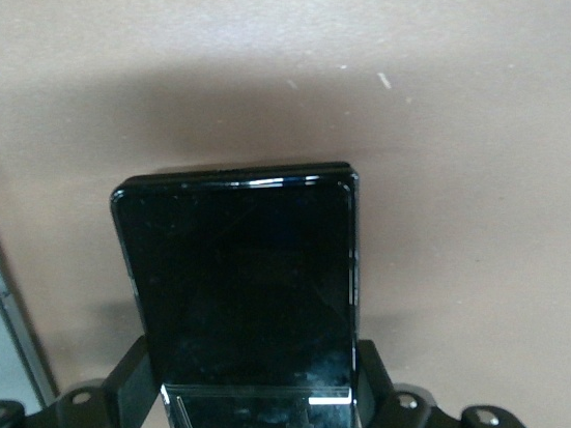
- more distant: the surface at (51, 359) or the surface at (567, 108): The surface at (51, 359).
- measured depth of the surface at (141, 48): 12 cm.
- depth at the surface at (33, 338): 16 cm.
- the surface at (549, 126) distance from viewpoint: 13 cm.
